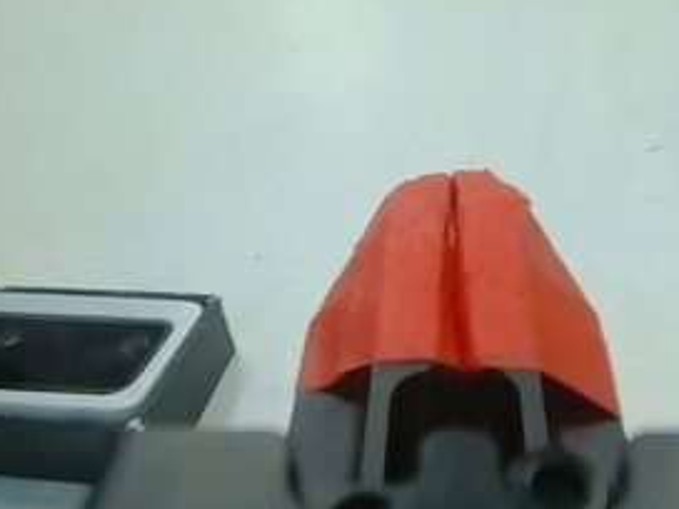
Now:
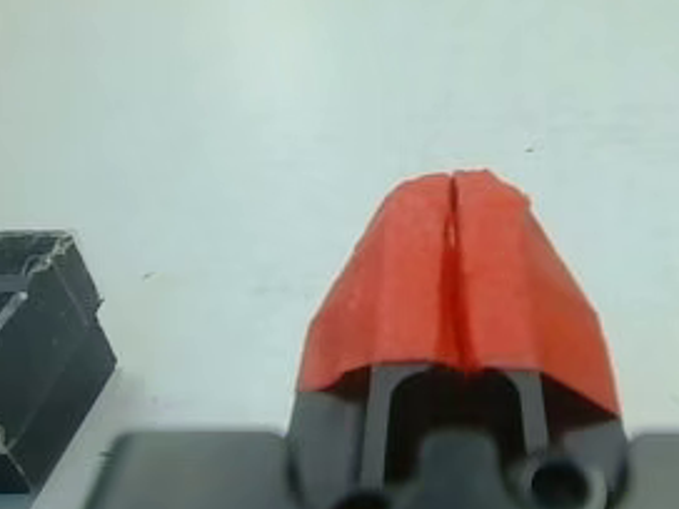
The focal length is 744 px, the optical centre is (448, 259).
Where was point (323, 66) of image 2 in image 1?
[426, 46]
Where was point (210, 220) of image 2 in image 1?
[320, 201]
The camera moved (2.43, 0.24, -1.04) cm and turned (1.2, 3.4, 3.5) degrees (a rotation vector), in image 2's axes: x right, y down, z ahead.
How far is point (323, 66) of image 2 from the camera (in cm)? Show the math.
Same point in image 1: (426, 46)
Lens distortion: small
With the camera's turn undone = (426, 46) rotated by (-1.2, -3.4, -3.5) degrees = (369, 65)
Shift in x = 369 - 323 = 46 px
Pixels from centre = 369 - 448 = -79 px
Depth = (focal length * move right - pixels from centre * move ahead) / shift = (744 * 2.43 - (-79) * (-1.04)) / 46 = (1807.92 - 82.16) / 46 = 1725.76 / 46 = 37.5 cm
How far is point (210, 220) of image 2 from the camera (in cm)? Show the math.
Same point in image 1: (320, 201)
Lens distortion: small
With the camera's turn undone = (320, 201) rotated by (-1.2, -3.4, -3.5) degrees = (271, 225)
Shift in x = 271 - 210 = 61 px
Pixels from centre = 271 - 448 = -177 px
Depth = (focal length * move right - pixels from centre * move ahead) / shift = (744 * 2.43 - (-177) * (-1.04)) / 61 = (1807.92 - 184.08) / 61 = 1623.84 / 61 = 26.6 cm
